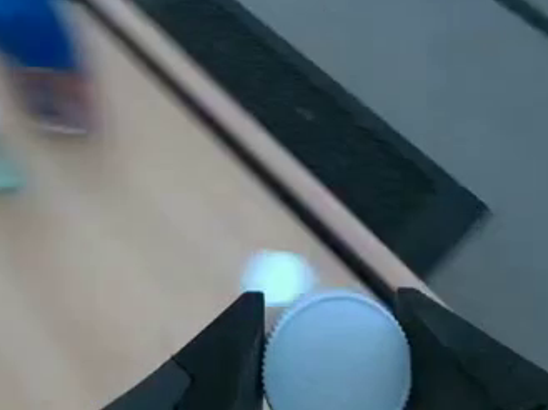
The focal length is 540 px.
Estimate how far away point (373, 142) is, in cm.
71.1
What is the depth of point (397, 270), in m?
0.34
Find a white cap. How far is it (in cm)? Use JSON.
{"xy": [338, 352], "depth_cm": 9.0}
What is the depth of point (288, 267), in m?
0.23
